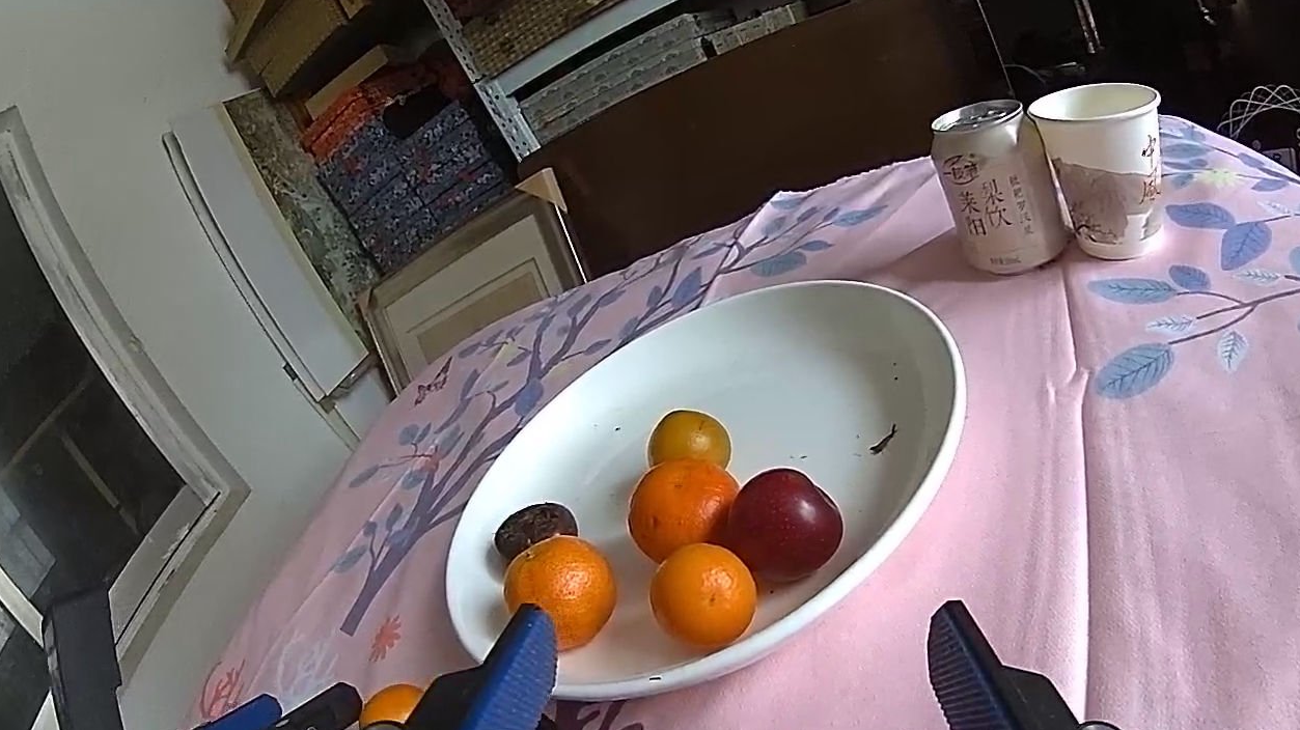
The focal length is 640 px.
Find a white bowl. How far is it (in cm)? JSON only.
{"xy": [812, 370], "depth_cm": 33.1}
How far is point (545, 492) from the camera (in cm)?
34.9
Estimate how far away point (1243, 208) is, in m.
0.255
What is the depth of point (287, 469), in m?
1.195
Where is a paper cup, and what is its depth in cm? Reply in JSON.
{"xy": [1101, 140], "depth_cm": 24.7}
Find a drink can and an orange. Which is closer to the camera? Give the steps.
Drink can: at (986, 149), depth ~ 28.7 cm
Orange: at (702, 594), depth ~ 20.2 cm
Depths: 20.2 < 28.7
Closer: orange
